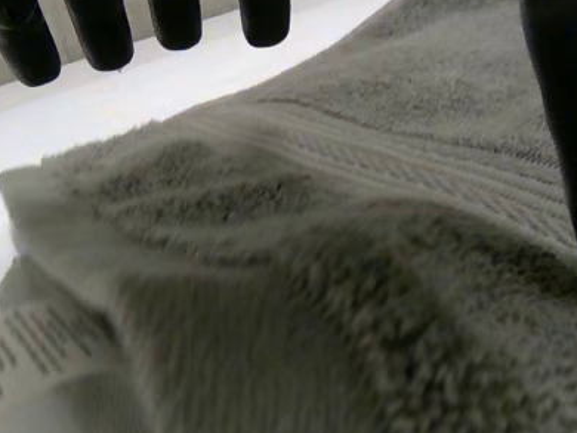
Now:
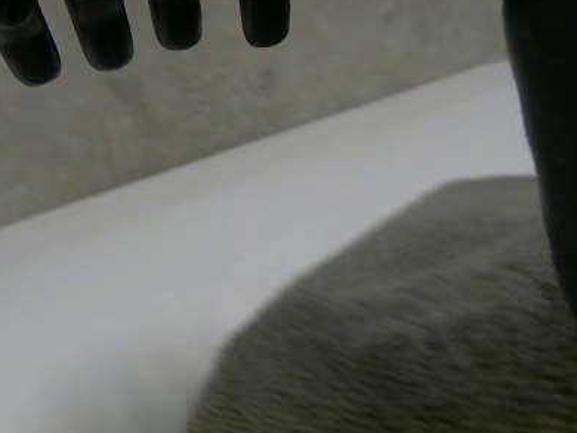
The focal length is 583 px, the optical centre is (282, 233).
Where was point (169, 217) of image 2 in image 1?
[114, 87]
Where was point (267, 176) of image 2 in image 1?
[219, 46]
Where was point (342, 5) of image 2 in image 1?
out of view
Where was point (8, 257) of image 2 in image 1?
out of view
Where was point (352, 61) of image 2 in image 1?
out of view
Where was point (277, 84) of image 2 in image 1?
out of view
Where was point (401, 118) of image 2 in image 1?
out of view
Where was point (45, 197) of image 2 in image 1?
out of view
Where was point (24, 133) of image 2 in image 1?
out of view
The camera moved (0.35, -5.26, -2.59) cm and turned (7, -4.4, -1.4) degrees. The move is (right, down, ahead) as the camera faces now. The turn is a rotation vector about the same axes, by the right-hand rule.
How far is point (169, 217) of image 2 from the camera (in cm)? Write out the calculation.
Match in image 1: (114, 87)
Lens distortion: small
Corrected for the turn = (114, 87) rotated by (-7, 4.4, 1.4) degrees = (167, 159)
Parallax in y = 159 - 217 = -58 px
Pixels from centre = 159 - 233 = -74 px
Depth = (focal length * move down - pixels from centre * move ahead) / parallax = (583 * (-5.26) - (-74) * (-2.59)) / (-58) = (-3066.58 - 191.66) / (-58) = -3258.24 / (-58) = 56.2 cm
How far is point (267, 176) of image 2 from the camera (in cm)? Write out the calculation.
Match in image 1: (219, 46)
Lens distortion: small
Corrected for the turn = (219, 46) rotated by (-7, 4.4, 1.4) degrees = (269, 122)
Parallax in y = 122 - 176 = -54 px
Pixels from centre = 122 - 233 = -111 px
Depth = (focal length * move down - pixels from centre * move ahead) / parallax = (583 * (-5.26) - (-111) * (-2.59)) / (-54) = (-3066.58 - 287.49) / (-54) = -3354.07 / (-54) = 62.1 cm
